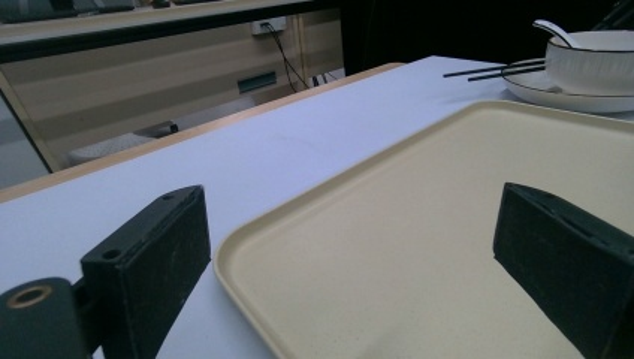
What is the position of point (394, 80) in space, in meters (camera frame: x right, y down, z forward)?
(0.130, -0.169, 0.548)

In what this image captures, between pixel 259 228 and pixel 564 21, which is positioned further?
pixel 564 21

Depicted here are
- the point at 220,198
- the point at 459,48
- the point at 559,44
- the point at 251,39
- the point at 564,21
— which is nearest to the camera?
the point at 220,198

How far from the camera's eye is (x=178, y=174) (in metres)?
0.33

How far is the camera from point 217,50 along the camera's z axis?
1362mm

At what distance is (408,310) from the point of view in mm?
173

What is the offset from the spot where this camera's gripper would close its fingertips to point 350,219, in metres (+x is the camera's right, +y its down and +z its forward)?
(0.015, 0.022, 0.130)

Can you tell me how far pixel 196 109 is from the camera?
141.6cm

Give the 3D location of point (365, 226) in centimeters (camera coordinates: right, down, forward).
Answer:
(3.5, 3.4, 23.4)

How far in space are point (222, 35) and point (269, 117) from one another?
3.558ft

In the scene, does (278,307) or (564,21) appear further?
(564,21)

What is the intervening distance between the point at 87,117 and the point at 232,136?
1105mm

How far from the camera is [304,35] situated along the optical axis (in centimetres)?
153.2

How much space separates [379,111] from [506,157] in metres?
0.18

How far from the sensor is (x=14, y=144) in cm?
100.0

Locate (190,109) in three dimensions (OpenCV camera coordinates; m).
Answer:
(-0.548, -0.303, 1.402)

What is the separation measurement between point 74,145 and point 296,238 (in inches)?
52.65

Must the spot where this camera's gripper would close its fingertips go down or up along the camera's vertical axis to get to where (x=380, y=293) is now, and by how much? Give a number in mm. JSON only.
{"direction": "down", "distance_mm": 57}

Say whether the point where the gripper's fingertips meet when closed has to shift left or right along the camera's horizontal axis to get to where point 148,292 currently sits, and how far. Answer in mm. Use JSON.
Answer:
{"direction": "left", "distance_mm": 43}

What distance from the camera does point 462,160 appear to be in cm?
29.8

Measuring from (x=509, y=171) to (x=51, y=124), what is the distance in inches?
56.00

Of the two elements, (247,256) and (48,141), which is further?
(48,141)

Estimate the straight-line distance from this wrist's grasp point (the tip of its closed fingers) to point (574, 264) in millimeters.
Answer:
65

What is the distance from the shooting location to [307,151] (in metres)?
0.35

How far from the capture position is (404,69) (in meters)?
0.60

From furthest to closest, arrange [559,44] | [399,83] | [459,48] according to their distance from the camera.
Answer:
[459,48]
[399,83]
[559,44]

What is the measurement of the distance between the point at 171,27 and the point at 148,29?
6.5 centimetres
